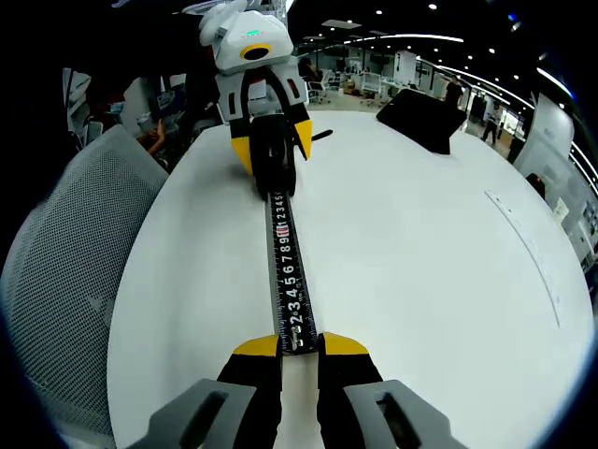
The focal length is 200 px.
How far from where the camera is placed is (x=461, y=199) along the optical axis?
217 millimetres

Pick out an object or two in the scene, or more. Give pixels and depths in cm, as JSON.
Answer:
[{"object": "case", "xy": [272, 151], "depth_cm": 19.8}, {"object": "blade", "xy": [285, 285], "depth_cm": 14.1}]

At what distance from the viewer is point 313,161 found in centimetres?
28.5

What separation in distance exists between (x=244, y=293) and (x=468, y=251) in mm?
235

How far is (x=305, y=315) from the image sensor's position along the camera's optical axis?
124 mm

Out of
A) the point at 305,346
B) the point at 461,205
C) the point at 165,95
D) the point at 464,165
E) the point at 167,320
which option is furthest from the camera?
the point at 165,95

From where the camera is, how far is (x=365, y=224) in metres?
0.19

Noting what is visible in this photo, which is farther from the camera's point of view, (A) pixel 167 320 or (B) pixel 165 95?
(B) pixel 165 95

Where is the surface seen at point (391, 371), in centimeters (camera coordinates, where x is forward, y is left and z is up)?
(10.5, -6.3, -9.5)

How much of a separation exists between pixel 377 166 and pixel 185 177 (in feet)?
1.03

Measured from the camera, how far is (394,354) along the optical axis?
0.11m

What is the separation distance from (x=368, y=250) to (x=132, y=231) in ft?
1.09

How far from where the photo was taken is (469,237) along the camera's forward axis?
0.574 feet

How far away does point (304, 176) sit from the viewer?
259mm

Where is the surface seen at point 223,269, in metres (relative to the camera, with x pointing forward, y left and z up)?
(0.164, 0.068, -0.029)

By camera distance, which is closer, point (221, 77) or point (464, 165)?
point (221, 77)

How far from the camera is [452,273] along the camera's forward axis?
0.15 m

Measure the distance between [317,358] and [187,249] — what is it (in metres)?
0.16
